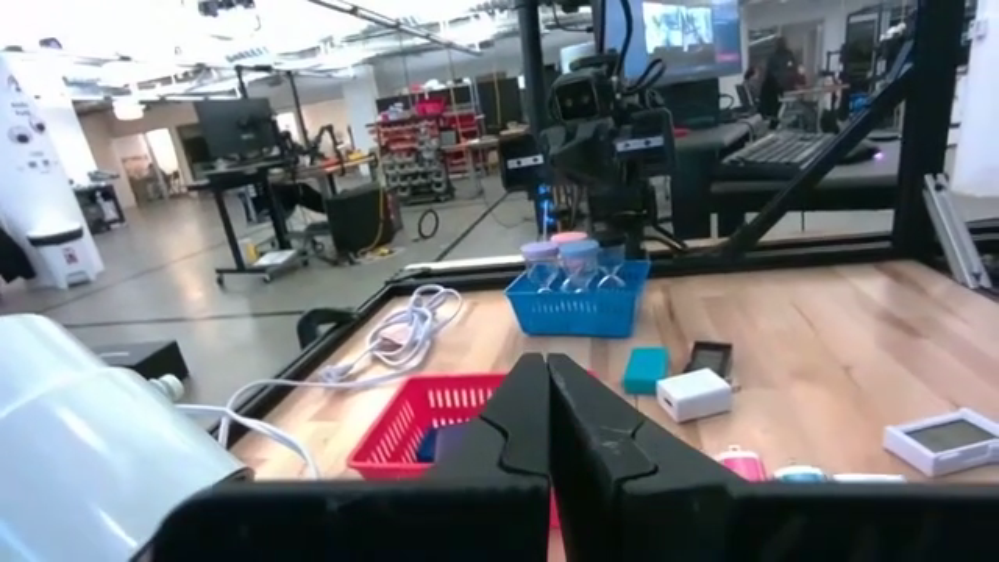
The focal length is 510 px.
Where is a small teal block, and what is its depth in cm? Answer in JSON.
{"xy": [647, 372], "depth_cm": 44.9}
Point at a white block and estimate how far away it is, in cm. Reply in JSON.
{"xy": [692, 392], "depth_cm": 39.4}
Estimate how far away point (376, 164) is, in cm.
515.0
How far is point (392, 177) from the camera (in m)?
5.278
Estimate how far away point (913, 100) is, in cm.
58.8
